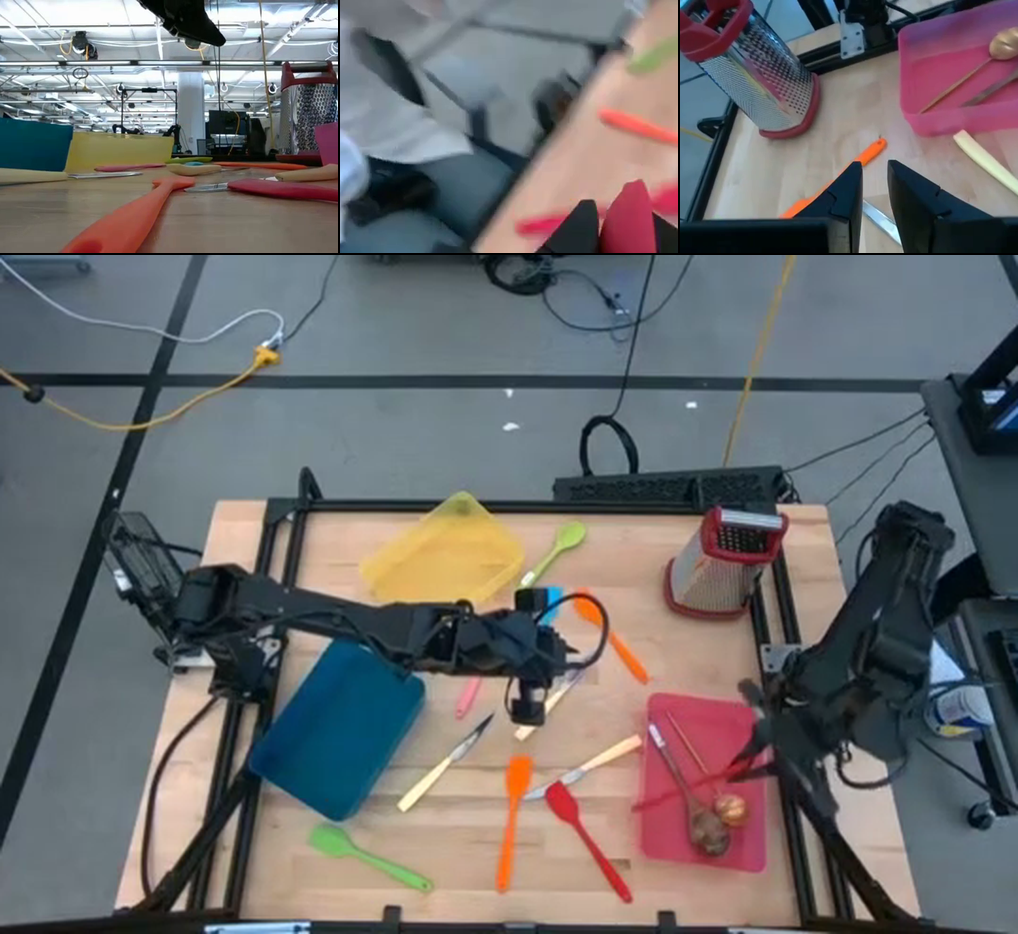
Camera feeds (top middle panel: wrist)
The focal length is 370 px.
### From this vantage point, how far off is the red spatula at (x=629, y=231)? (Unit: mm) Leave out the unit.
71

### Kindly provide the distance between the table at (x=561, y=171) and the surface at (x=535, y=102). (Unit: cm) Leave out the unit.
9.6

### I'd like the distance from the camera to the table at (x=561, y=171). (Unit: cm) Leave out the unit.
42.4

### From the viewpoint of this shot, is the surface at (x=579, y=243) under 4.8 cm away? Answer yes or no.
No.

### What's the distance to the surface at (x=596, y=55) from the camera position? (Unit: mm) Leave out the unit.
593

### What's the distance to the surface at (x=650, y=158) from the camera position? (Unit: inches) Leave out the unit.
16.0

